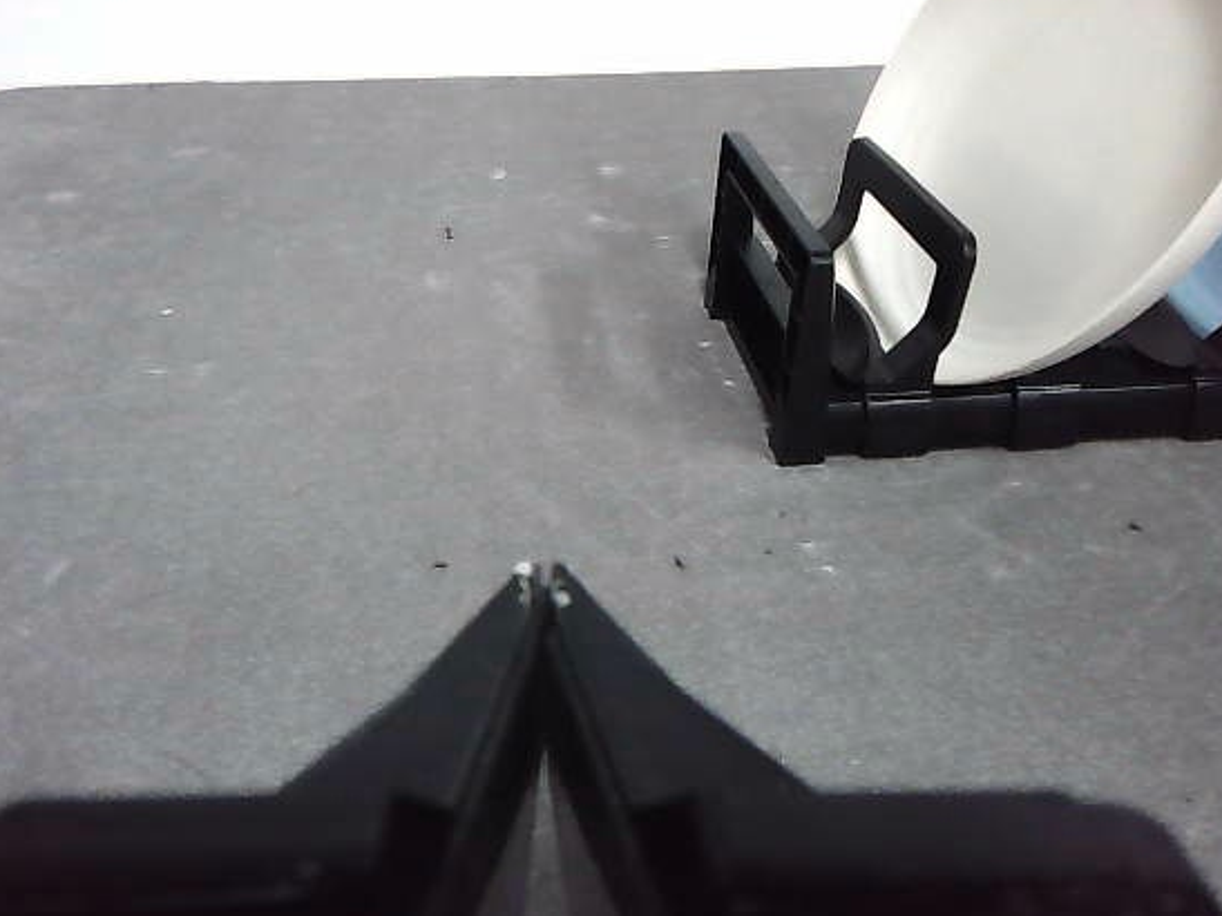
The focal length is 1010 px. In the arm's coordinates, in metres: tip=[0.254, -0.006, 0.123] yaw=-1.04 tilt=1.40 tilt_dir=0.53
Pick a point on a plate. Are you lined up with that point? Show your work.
Plate: pixel (1057, 92)
Going straight down, the gripper lands: below the picture
Offset right in the picture: about 0.186 m
Offset up in the picture: about 0.273 m
Picture right, in the arm's axes = (cos(yaw), sin(yaw)) = (cos(-1.04), sin(-1.04)) = (0.506, -0.862)
Picture up, in the arm's axes = (-sin(yaw), cos(yaw)) = (0.862, 0.506)
Move = offset right * picture right + offset up * picture up = 0.186 * (0.506, -0.862) + 0.273 * (0.862, 0.506) = (0.329, -0.022) m
Target = tip + move = (0.254, -0.006) + (0.329, -0.022) = (0.583, -0.028) m
Length of the move = sqrt(0.329^2 + (-0.022)^2) = 0.330 m
Lined up (within 0.02 m)? 0.330 >= 0.02, so no
